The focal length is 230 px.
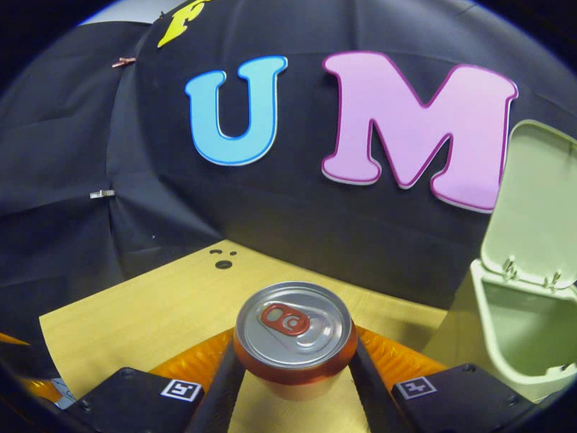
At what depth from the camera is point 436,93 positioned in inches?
10.47

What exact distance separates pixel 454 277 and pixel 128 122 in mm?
1098

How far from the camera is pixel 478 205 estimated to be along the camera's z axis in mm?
300

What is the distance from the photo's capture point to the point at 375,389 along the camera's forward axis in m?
0.065

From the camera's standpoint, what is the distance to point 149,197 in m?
0.736

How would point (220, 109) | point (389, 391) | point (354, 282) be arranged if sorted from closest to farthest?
point (389, 391) < point (220, 109) < point (354, 282)

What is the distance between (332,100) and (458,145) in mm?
240

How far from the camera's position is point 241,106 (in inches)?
17.92

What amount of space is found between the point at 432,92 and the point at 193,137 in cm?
56.0

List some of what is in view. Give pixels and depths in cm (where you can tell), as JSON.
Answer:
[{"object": "garbage bin", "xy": [532, 340]}, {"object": "pop can", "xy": [294, 337], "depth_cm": 9.5}]

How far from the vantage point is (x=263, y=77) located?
401 mm

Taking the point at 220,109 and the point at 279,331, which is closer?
the point at 279,331

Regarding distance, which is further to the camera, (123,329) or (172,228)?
(172,228)

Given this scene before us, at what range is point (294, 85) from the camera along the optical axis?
39.1 centimetres

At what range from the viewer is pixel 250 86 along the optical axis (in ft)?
1.387

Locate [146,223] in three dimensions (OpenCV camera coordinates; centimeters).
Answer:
(-56.5, 2.1, 78.8)

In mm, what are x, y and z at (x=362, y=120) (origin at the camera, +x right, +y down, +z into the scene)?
(129, -196, 360)

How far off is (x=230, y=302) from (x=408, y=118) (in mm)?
574
